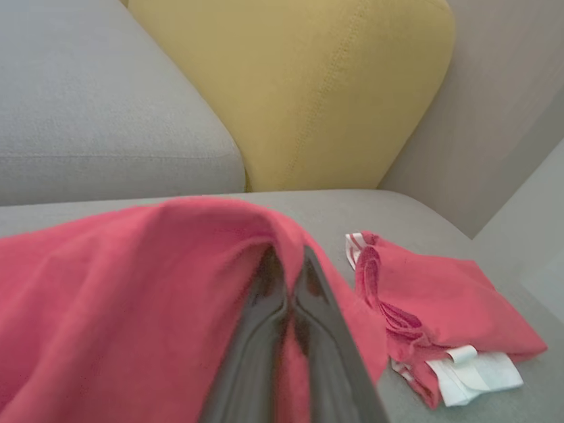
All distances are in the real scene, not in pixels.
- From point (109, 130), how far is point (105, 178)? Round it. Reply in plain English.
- The distance separating point (109, 130) and point (105, 178) is roughly 7 centimeters.
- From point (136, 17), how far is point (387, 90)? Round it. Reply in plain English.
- The distance separating point (136, 17) and point (387, 90) is roughly 97 centimeters.
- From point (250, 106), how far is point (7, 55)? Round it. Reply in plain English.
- The distance separating point (250, 106) and point (7, 55) is roughly 38 centimeters.
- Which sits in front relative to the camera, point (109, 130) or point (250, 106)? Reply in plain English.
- From the camera's viewpoint, the closer of point (109, 130) and point (250, 106) is point (109, 130).
